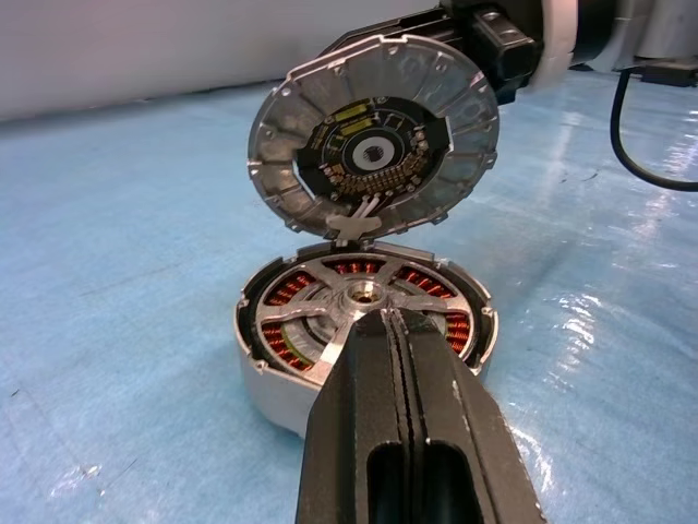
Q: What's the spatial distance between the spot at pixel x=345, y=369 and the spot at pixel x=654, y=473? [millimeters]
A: about 128 mm
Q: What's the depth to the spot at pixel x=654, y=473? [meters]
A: about 0.140 m
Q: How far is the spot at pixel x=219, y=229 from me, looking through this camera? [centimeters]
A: about 27.2 cm
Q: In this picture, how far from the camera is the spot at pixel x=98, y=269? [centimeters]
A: about 22.9 cm
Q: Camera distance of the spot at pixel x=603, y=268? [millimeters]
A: about 230 mm
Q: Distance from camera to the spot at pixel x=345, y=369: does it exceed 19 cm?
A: no
